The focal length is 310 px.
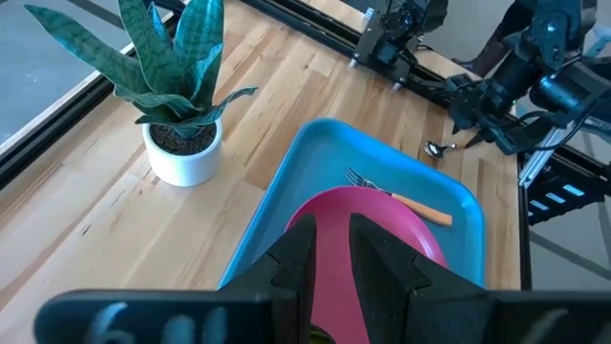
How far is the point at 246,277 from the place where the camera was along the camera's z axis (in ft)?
0.204

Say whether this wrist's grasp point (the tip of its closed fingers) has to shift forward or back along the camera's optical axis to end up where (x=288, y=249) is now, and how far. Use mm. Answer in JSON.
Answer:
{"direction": "back", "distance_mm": 34}

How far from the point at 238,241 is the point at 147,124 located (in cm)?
18.8

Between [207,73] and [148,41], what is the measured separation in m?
0.057

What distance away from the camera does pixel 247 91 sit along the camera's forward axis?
286 millimetres

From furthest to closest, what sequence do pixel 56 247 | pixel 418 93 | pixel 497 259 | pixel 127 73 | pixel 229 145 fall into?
pixel 418 93
pixel 497 259
pixel 229 145
pixel 56 247
pixel 127 73

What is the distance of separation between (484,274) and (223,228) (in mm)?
404

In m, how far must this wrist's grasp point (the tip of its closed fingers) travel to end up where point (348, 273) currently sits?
0.353

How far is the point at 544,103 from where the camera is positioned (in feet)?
1.472

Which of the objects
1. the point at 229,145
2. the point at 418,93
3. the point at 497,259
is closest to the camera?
the point at 229,145

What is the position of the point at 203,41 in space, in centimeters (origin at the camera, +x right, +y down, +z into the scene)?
(-11.0, -14.1, 32.5)

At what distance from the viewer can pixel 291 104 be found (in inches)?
22.09

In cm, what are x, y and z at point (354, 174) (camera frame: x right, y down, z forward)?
(7.9, -0.1, 52.4)

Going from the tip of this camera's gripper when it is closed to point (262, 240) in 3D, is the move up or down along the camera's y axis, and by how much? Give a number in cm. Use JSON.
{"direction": "down", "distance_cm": 7.1}

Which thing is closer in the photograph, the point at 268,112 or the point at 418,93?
the point at 268,112

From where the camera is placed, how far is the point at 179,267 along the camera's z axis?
15.02 inches

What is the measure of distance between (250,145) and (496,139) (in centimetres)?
41.8

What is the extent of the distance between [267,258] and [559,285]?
7.500 feet

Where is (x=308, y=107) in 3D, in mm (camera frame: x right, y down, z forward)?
(2, -124, 570)

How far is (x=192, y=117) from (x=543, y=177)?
794 millimetres

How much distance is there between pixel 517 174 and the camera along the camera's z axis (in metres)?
0.657

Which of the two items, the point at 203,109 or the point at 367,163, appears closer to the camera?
the point at 203,109

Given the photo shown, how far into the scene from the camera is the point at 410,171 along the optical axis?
21.94 inches

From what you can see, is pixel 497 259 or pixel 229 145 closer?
pixel 229 145

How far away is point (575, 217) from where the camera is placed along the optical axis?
6.734 feet

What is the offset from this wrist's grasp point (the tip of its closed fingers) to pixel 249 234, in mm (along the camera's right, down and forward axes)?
(-86, 59, 297)

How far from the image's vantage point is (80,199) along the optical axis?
1.258 ft
